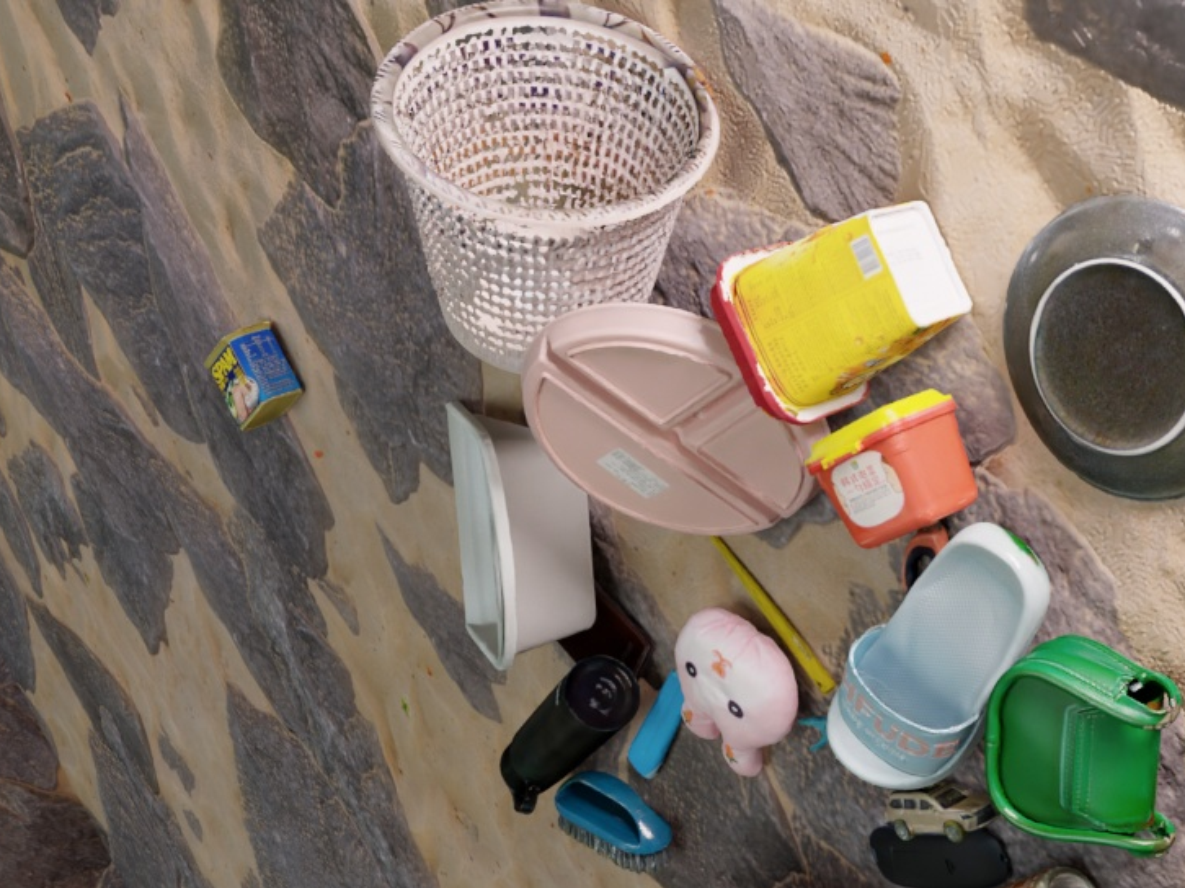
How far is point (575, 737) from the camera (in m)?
1.33
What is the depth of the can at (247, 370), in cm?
161.5
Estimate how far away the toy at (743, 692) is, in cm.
120.5
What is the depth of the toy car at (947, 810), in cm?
107.8
